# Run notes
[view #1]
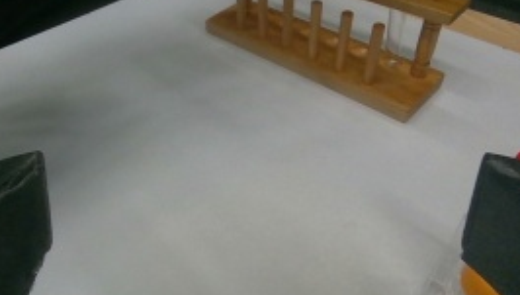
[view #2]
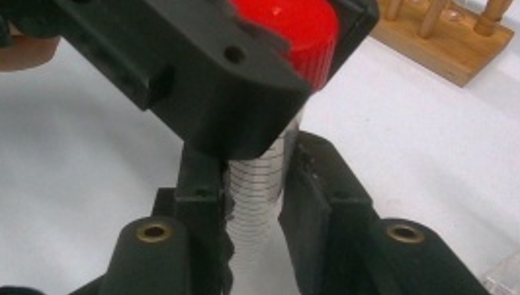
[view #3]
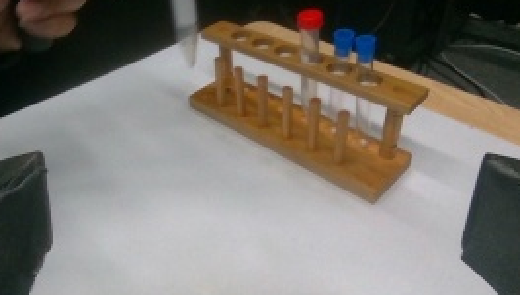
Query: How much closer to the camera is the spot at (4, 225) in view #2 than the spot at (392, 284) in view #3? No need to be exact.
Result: 9 cm
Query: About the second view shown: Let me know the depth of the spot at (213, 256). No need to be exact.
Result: 7 cm
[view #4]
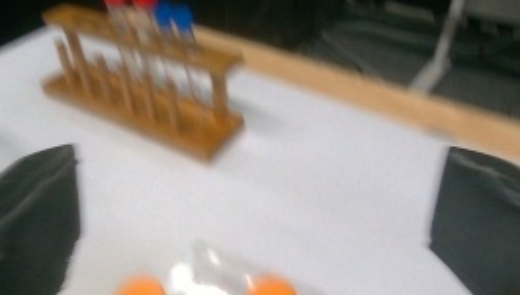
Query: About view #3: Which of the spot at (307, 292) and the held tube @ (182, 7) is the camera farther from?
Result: The spot at (307, 292)
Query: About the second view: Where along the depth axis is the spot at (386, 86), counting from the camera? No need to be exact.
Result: 32 cm
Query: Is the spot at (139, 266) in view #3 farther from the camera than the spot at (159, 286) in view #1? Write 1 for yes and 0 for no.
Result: 1
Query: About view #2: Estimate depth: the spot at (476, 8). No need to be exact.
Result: 38 cm
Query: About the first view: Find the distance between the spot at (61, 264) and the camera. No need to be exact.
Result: 27 cm
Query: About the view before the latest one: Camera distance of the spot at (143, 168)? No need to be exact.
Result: 42 cm
